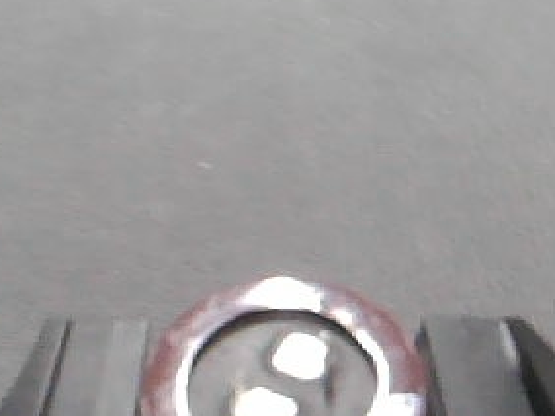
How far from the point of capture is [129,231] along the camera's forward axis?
1.243ft

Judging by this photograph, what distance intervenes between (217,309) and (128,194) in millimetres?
297

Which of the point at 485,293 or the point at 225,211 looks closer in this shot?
the point at 485,293

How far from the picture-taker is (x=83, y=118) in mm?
446

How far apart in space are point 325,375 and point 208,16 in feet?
1.475

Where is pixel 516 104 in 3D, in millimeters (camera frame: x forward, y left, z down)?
(456, -113, -49)

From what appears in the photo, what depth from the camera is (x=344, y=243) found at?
1.224 feet

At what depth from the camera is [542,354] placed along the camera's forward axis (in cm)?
10.5

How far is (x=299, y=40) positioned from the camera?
51.0cm

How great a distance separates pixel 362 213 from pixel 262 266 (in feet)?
0.166

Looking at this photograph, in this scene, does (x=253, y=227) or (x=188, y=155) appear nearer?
(x=253, y=227)

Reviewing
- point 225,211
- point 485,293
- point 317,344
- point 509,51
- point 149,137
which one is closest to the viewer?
point 317,344

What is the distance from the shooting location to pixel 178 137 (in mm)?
434

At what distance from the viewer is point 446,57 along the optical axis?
0.494 meters

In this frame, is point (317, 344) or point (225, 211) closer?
point (317, 344)

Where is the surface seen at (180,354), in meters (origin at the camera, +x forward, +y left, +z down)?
(0.102, 0.010, 0.015)

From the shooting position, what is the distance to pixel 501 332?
10.7 cm

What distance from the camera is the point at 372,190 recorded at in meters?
0.401

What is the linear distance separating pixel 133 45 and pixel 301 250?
190 mm

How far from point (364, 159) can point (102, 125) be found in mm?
121

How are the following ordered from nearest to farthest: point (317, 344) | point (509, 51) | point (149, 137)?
point (317, 344)
point (149, 137)
point (509, 51)

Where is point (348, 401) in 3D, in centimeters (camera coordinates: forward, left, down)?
(9.9, -0.7, 1.9)

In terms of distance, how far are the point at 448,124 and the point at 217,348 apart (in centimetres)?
35.4
